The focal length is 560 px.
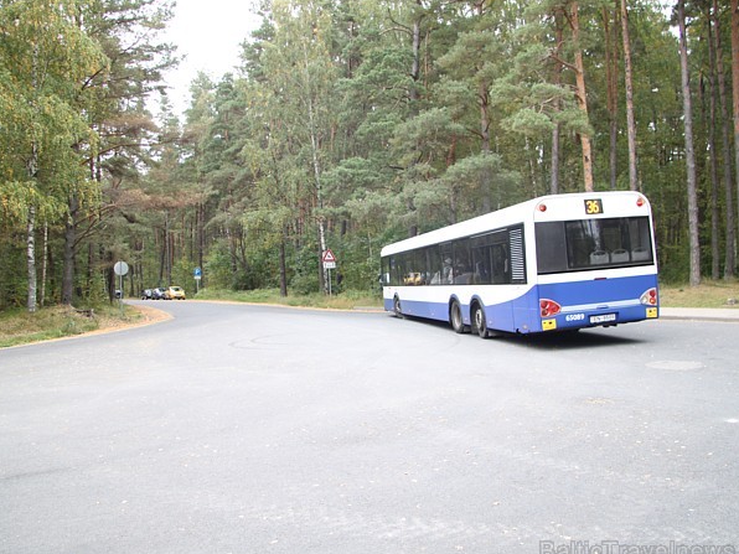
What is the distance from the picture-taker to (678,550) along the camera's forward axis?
3.21 meters

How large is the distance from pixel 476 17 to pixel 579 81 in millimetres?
8146

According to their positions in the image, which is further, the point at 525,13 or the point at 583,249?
the point at 525,13

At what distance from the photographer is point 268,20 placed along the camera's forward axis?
4546cm

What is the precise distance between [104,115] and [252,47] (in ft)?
77.5

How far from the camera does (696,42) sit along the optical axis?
35.0 m

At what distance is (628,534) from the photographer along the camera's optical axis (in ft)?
11.2

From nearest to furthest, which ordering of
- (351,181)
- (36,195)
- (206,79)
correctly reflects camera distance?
(36,195) < (351,181) < (206,79)

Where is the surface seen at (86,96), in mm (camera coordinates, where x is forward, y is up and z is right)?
(25247, 8047, -12579)

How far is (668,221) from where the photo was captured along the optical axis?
43519 millimetres

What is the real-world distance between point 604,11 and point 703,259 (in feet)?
64.3

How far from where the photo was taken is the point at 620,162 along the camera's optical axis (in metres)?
41.3

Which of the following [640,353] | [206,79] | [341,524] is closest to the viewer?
[341,524]

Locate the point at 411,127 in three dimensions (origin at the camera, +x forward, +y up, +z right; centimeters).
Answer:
(2746, 737, 206)

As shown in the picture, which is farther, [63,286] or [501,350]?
[63,286]

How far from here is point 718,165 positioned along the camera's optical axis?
123ft

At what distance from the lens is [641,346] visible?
438 inches

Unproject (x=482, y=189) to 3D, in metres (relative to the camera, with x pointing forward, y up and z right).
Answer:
(27.24, 4.31, 5.57)

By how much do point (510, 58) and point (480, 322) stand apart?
55.8ft

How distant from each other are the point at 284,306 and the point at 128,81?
16.7m

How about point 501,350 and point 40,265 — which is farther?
point 40,265

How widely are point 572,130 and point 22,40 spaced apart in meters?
21.6

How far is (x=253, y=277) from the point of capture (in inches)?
2250
